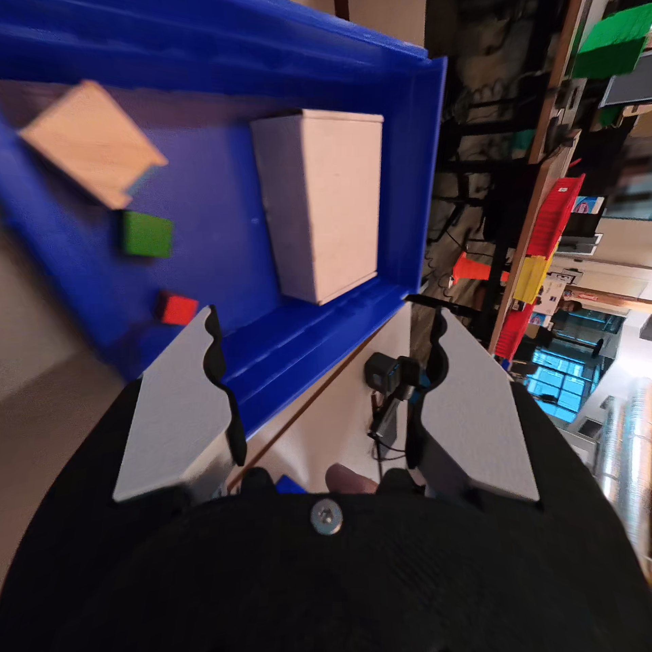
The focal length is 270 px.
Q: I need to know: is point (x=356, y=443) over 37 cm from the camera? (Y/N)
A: Y.
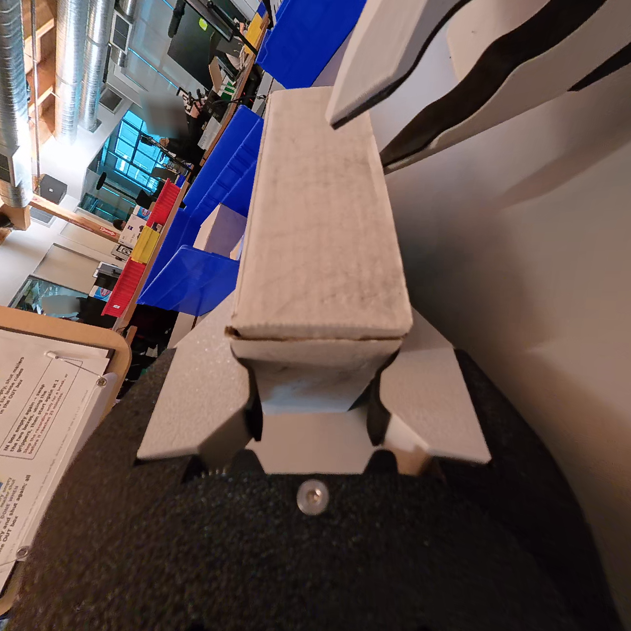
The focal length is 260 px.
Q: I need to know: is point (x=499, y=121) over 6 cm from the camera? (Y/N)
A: Y.
